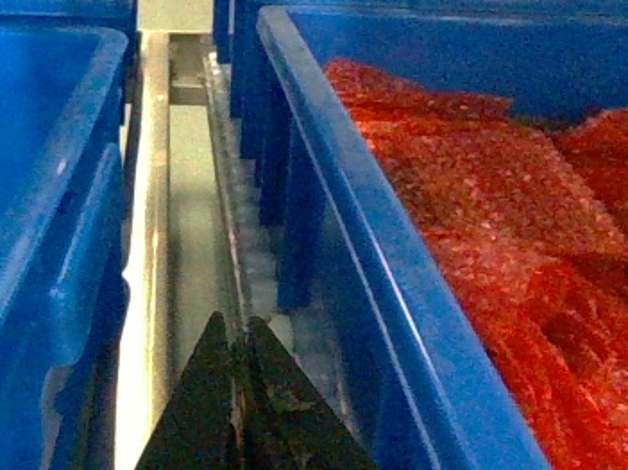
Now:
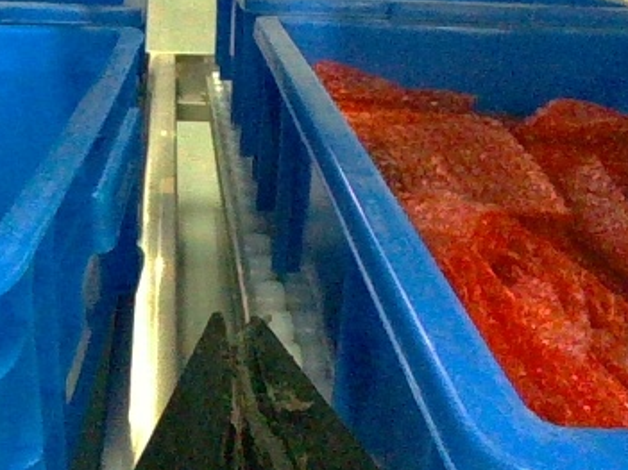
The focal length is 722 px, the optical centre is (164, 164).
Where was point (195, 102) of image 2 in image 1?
[191, 85]
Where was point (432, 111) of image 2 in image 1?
[462, 119]
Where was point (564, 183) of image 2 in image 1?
[622, 210]
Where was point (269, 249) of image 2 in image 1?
[274, 272]
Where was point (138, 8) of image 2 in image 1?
out of view
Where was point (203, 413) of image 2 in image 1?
on the gripper
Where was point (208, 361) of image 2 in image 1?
on the gripper
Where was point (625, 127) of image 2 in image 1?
out of view
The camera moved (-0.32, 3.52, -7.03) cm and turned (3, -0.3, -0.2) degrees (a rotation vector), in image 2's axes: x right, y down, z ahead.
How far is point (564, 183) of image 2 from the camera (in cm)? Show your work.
In image 1: (622, 210)
Lens distortion: small
With the camera's turn undone = (622, 210) rotated by (-3, 0.3, 0.2) degrees = (629, 250)
Parallax in y = 250 − 183 = 67 px
Pixels from centre = 250 − 164 = 86 px
Depth = (focal length × move down − pixels from centre × move ahead) ÷ parallax = (722 × 3.52 − 86 × (-7.03)) ÷ 67 = (2541.44 − (-604.58)) ÷ 67 = 3146.02 ÷ 67 = 47.0 cm
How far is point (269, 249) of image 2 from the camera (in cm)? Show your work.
In image 1: (274, 272)
Lens distortion: small
With the camera's turn undone = (274, 272) rotated by (-3, 0.3, 0.2) degrees = (278, 311)
Parallax in y = 311 − 249 = 62 px
Pixels from centre = 311 − 164 = 147 px
Depth = (focal length × move down − pixels from centre × move ahead) ÷ parallax = (722 × 3.52 − 147 × (-7.03)) ÷ 62 = (2541.44 − (-1033.41)) ÷ 62 = 3574.85 ÷ 62 = 57.7 cm
